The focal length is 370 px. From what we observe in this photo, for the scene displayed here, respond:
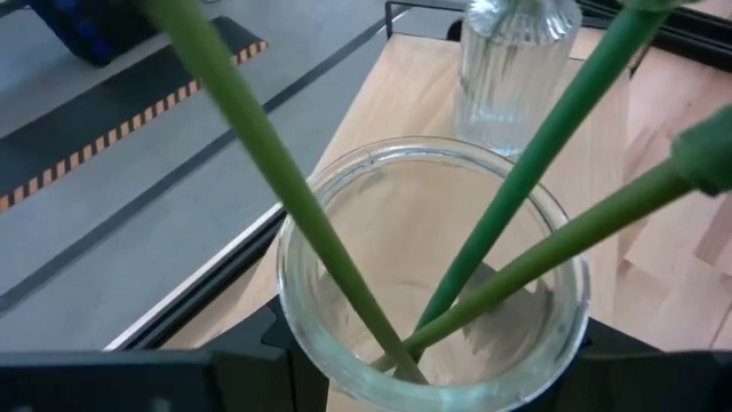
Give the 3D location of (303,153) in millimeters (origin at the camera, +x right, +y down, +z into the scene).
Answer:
(-301, -256, 1702)

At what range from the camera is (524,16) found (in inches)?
7.88

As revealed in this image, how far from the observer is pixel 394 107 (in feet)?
1.195

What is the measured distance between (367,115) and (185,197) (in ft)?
4.956

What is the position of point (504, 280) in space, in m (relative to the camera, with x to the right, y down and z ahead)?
(0.022, 0.012, 0.061)

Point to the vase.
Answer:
[435,269]

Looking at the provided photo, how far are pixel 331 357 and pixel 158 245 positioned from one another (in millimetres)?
1681

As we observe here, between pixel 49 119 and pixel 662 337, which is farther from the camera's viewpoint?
pixel 49 119

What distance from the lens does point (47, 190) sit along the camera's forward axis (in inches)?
65.77

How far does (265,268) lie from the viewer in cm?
27.6

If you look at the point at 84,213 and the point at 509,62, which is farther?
the point at 84,213

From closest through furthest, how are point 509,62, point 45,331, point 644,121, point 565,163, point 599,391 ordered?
1. point 599,391
2. point 509,62
3. point 565,163
4. point 644,121
5. point 45,331

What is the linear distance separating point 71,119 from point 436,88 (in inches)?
89.87

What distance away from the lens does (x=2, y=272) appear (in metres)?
1.438

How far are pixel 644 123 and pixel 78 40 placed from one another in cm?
255.2

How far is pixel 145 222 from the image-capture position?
1.572 m

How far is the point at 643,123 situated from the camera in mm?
497

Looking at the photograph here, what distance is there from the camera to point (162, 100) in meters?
1.961
